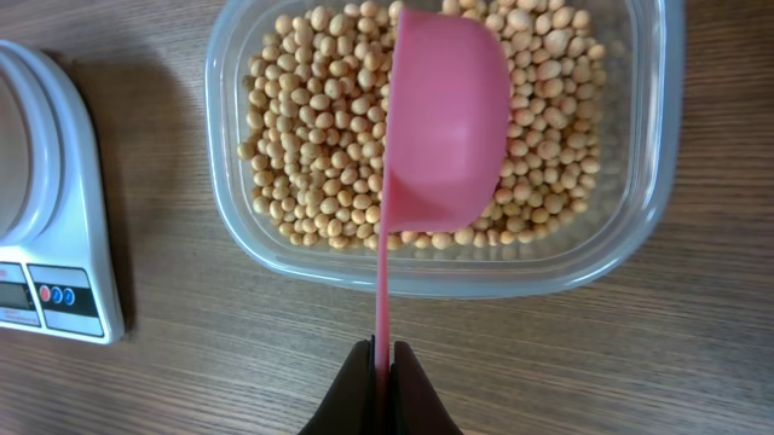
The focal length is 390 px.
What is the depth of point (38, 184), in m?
0.250
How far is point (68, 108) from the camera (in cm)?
25.9
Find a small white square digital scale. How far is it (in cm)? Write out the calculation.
Position in the image: (57, 282)
Opposite edges: (62, 70), (62, 336)
Span in pixels = 336 - 70 = 266 px
True span ≈ 19.8 cm
Depth = focal length · true span / span in pixels = 390 · 19.8 / 266 = 29.0 cm
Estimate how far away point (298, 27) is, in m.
0.149
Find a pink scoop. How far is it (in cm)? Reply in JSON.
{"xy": [450, 85], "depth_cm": 10.5}
